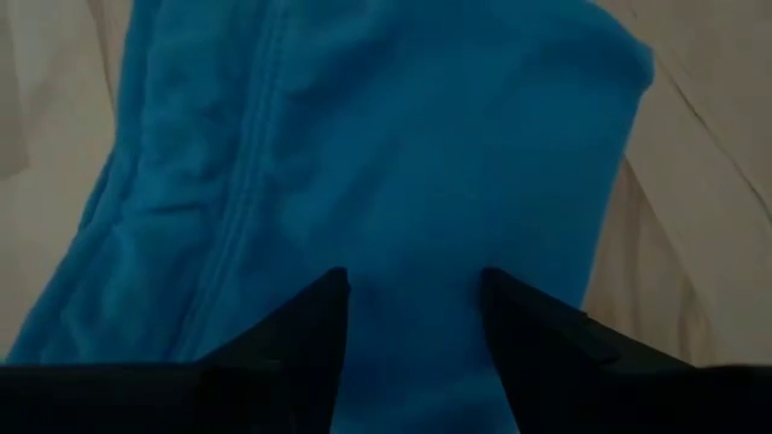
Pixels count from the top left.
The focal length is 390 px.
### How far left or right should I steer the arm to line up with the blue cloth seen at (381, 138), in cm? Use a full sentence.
For the fingers to line up with the blue cloth seen at (381, 138), the hand should shift 1.3 cm left.

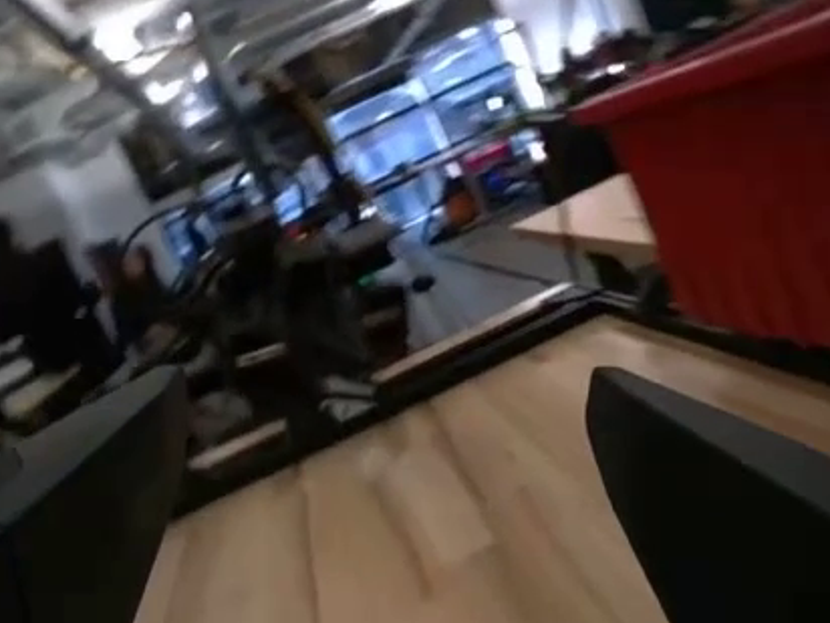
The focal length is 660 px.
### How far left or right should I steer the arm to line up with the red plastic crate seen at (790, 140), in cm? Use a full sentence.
For the fingers to line up with the red plastic crate seen at (790, 140), the hand should shift 24.5 cm right.

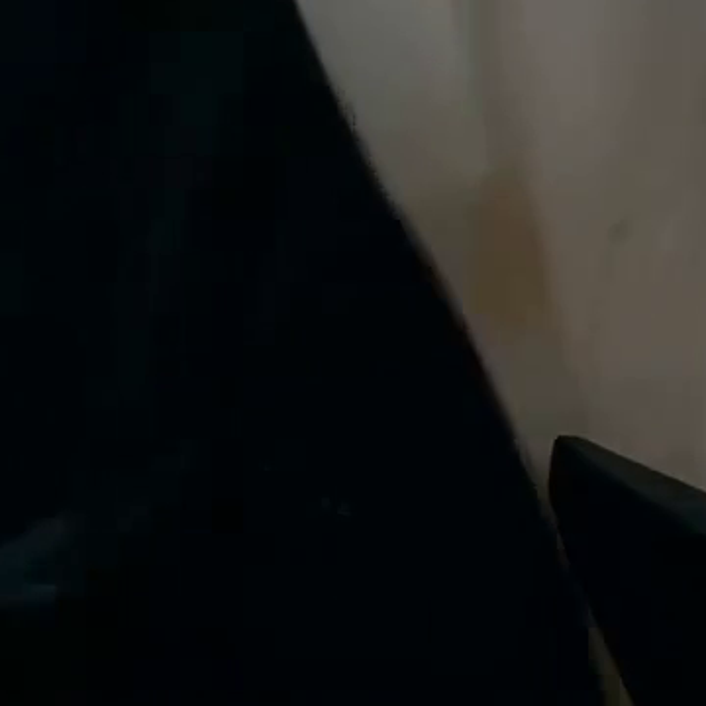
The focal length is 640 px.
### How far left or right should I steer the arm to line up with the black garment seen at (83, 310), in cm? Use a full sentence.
For the fingers to line up with the black garment seen at (83, 310), the hand should shift 7.0 cm left.

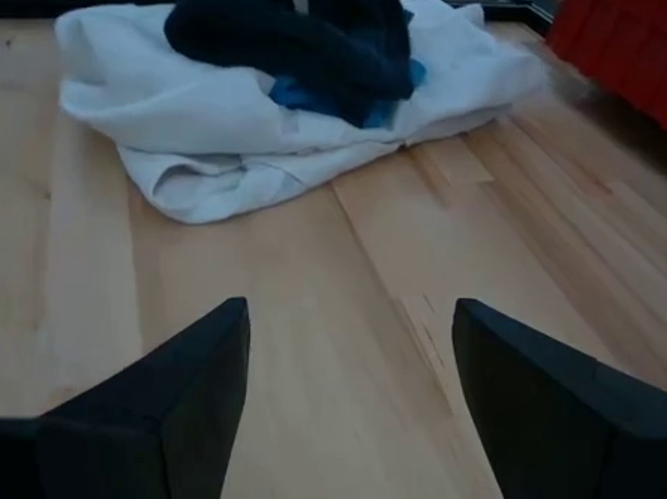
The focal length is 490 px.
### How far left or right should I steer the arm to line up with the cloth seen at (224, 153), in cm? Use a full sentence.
For the fingers to line up with the cloth seen at (224, 153), the hand should shift 6.4 cm left.

